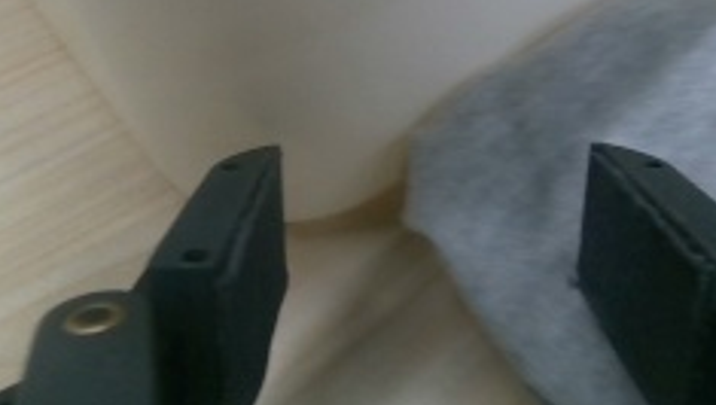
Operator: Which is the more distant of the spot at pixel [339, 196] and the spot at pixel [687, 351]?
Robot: the spot at pixel [339, 196]
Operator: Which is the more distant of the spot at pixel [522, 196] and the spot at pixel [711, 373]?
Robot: the spot at pixel [522, 196]
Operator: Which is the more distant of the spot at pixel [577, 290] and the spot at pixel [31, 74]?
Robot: the spot at pixel [31, 74]
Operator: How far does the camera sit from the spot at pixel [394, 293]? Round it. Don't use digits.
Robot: thirteen centimetres
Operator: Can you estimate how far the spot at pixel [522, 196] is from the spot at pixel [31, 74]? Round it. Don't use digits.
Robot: twelve centimetres
